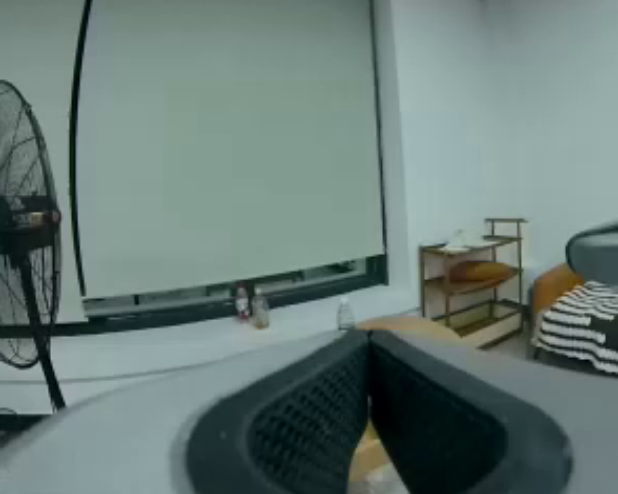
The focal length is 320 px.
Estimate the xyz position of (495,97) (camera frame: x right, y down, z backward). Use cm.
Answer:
(145.8, -114.9, -203.5)

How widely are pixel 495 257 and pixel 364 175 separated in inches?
46.01

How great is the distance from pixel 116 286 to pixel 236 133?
1014 millimetres

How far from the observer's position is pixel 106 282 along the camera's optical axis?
1.559 meters

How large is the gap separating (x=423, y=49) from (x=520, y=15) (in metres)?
0.977

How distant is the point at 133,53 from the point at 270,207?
3.657 ft

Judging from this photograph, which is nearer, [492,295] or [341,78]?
[341,78]

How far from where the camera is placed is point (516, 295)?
207.2 cm

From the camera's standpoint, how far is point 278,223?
5.993 ft

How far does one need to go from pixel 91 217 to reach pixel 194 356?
84.3 centimetres

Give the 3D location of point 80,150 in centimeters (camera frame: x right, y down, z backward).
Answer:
(-115.4, -42.5, -141.4)

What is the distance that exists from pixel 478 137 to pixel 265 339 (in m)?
1.950

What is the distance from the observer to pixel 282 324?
5.807 feet

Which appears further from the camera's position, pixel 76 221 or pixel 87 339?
pixel 87 339

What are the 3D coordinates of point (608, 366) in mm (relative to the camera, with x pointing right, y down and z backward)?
(1369, 660, -1115)

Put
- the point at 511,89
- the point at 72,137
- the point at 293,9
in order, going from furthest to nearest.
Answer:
the point at 511,89 → the point at 293,9 → the point at 72,137

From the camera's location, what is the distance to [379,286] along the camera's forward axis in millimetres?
2190

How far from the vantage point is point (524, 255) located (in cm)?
215.2

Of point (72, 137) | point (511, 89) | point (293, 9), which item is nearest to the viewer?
point (72, 137)

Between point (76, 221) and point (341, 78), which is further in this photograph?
point (341, 78)

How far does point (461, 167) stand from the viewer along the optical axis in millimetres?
1981

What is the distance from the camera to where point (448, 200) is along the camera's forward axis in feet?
6.497

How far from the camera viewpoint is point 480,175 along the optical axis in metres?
2.063
